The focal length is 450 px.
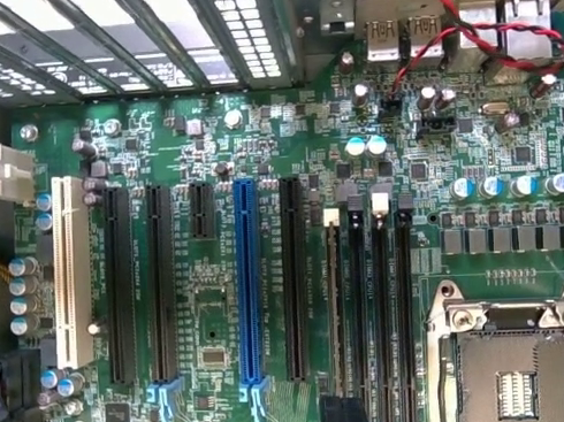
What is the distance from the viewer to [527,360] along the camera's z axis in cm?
18.9

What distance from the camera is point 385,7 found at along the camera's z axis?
183mm

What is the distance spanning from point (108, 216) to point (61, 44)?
0.074 m

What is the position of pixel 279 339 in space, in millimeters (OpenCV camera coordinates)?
(-1, 60, 207)

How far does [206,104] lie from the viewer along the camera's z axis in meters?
0.219

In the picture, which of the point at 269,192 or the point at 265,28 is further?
the point at 269,192

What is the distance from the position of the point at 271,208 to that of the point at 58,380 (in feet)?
0.416

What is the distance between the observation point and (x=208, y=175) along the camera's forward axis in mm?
216

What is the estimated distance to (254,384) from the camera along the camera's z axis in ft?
0.638

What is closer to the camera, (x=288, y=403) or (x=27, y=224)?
(x=288, y=403)

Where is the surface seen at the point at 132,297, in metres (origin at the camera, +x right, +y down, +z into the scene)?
(-0.070, 0.041, 0.215)

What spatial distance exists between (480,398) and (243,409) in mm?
107

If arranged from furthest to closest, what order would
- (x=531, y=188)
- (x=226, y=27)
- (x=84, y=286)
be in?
(x=84, y=286) > (x=531, y=188) > (x=226, y=27)

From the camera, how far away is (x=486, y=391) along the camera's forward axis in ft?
0.624

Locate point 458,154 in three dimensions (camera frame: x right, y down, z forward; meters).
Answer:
(0.079, -0.025, 0.201)

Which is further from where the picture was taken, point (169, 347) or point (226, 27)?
point (169, 347)

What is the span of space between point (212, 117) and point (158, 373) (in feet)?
0.392

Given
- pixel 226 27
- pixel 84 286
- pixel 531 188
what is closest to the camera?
pixel 226 27

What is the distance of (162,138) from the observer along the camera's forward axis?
0.722 feet

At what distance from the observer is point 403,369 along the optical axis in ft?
0.641

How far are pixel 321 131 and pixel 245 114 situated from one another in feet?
0.120

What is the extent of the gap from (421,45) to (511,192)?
0.075 metres

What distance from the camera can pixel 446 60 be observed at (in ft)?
0.652
